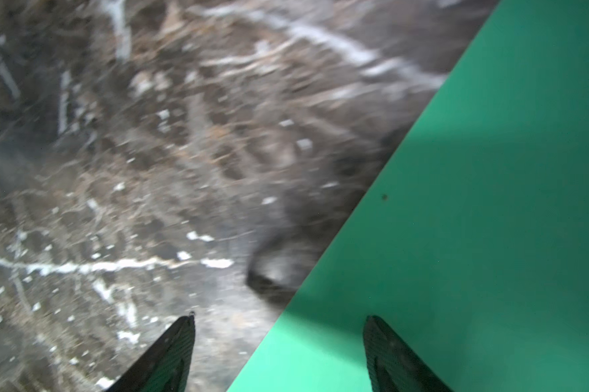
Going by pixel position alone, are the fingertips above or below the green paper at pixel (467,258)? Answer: below
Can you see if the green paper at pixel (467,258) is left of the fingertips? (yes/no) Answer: no
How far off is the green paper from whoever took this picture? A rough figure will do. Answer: 8 centimeters
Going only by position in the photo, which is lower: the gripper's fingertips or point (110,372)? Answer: point (110,372)
